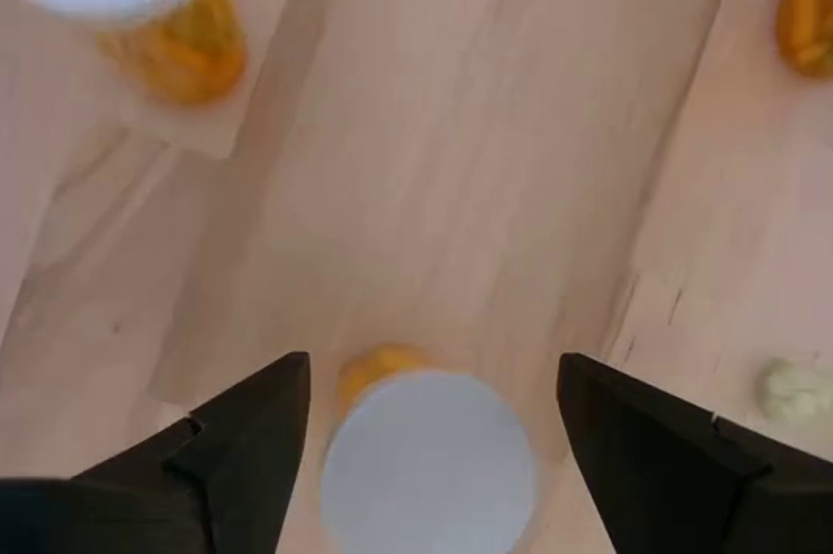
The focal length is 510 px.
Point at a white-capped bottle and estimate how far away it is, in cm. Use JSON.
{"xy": [428, 451], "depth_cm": 9.6}
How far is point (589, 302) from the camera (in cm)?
17.3
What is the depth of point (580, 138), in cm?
17.1
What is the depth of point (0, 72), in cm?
15.0
